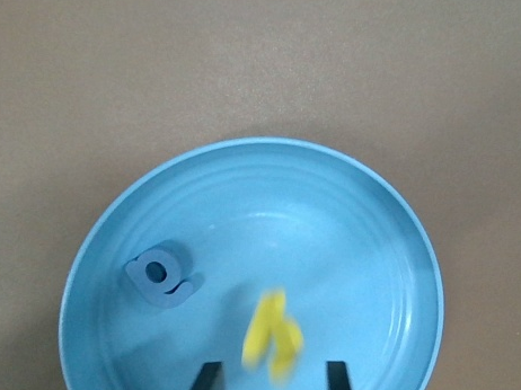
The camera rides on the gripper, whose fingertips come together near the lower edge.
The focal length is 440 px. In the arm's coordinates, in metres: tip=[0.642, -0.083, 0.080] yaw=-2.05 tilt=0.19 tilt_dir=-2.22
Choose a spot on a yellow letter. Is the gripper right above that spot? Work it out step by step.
Yellow letter: at (279, 338)
Spot straight below the gripper: (255, 312)
Gap right in the image: about 0.011 m
Gap up in the image: about -0.015 m
Image right, in the arm's axes = (cos(yaw), sin(yaw)) = (cos(-2.05), sin(-2.05)) = (-0.461, -0.887)
Image up, in the arm's axes = (-sin(yaw), cos(yaw)) = (0.887, -0.461)
Move = gap right * image right + gap up * image up = 0.011 * (-0.461, -0.887) + (-0.015) * (0.887, -0.461) = (-0.018, -0.003) m
Target = tip + move = (0.642, -0.083) + (-0.018, -0.003) = (0.624, -0.086) m
Distance to move = sqrt((-0.018)^2 + (-0.003)^2) = 0.018 m
Lined up (within 0.02 m)? 0.018 < 0.02, so yes
